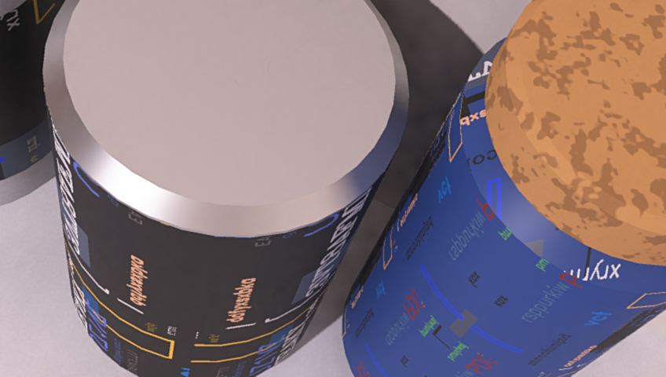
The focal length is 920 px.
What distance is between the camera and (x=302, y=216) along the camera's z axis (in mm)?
173

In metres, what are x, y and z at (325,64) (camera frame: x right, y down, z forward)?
(-0.002, -0.025, 0.187)

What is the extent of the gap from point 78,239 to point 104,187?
0.039 meters

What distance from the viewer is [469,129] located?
175 mm

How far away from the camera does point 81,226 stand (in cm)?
19.6

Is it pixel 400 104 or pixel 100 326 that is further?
pixel 100 326

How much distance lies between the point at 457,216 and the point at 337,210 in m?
0.024

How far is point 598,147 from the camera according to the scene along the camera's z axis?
155 mm

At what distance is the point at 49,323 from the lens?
263 millimetres

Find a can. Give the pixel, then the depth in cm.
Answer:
(215, 169), 17.1 cm

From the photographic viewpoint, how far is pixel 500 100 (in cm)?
16.3

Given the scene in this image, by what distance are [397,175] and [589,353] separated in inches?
4.01

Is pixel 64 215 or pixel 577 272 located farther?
pixel 64 215

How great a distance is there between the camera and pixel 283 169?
0.174m

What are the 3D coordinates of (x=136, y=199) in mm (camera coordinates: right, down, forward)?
(-36, 2, 168)

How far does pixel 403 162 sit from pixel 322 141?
4.10 inches

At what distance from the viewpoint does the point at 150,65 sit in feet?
0.587

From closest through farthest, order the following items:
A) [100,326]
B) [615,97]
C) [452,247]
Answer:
[615,97] → [452,247] → [100,326]
